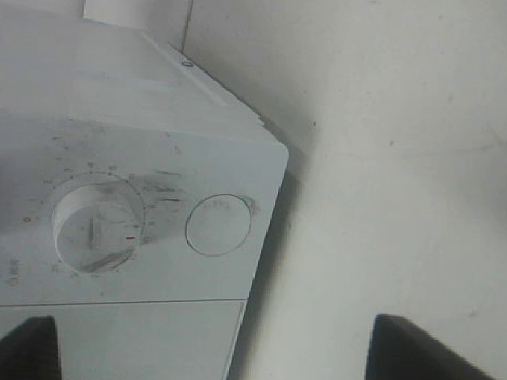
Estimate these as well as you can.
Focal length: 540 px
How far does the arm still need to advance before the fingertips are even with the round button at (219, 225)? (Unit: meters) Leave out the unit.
0.150
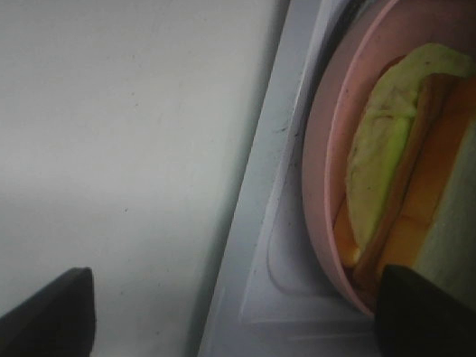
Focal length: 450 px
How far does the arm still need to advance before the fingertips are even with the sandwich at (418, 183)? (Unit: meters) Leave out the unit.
0.134
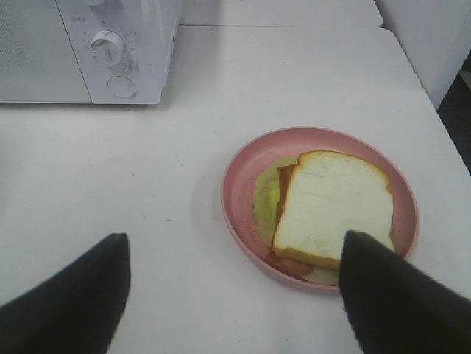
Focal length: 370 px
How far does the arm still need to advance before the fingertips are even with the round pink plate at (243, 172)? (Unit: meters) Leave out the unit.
0.303
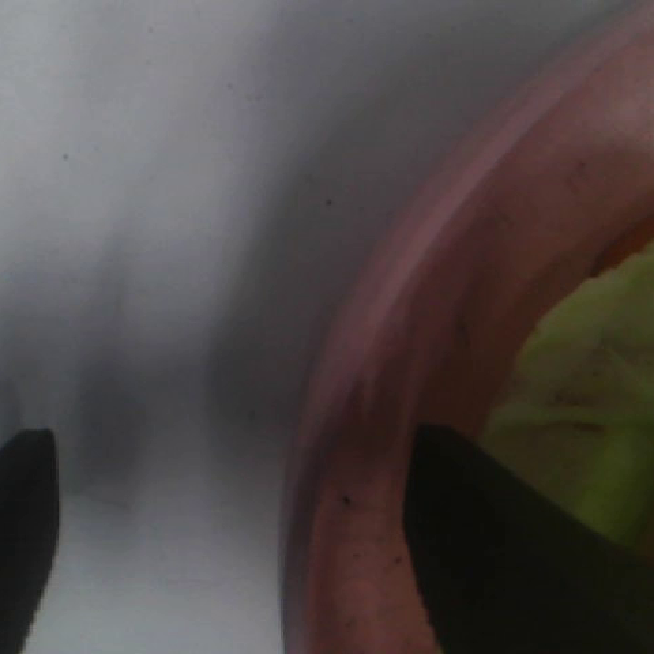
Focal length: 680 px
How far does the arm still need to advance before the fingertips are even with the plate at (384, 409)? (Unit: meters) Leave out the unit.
0.012
